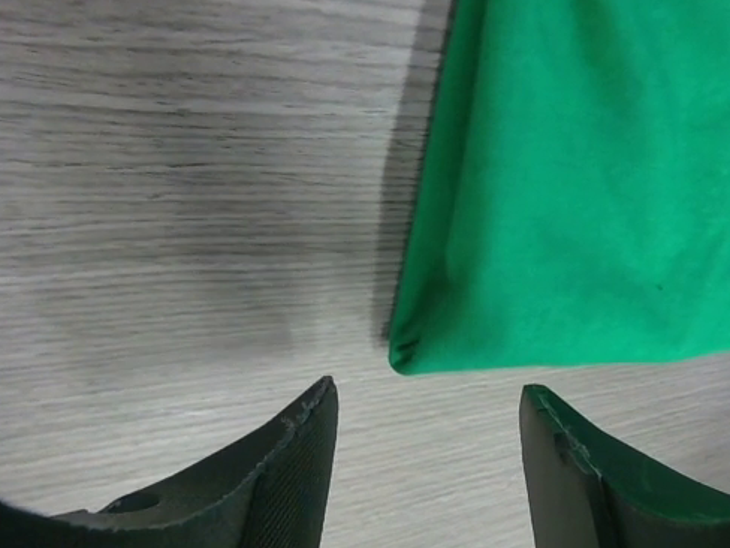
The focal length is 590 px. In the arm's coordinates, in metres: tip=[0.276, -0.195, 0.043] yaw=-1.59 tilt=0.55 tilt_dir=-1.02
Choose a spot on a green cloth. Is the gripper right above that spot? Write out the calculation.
Green cloth: at (675, 156)
Spot straight below the gripper: (388, 332)
Gap right in the image ≈ 0.094 m
Gap up in the image ≈ 0.040 m
Image right, in the arm's axes = (cos(yaw), sin(yaw)) = (cos(-1.59), sin(-1.59)) = (-0.019, -1.000)
Image up, in the arm's axes = (-sin(yaw), cos(yaw)) = (1.000, -0.019)
Move = gap right × image right + gap up × image up = 0.094 × (-0.019, -1.000) + 0.040 × (1.000, -0.019) = (0.038, -0.095) m
Target = tip + move = (0.276, -0.195) + (0.038, -0.095) = (0.314, -0.290) m
Length of the move = √(0.038² + (-0.095)²) = 0.102 m
Lined up (within 0.02 m)? 0.102 ≥ 0.02, so no
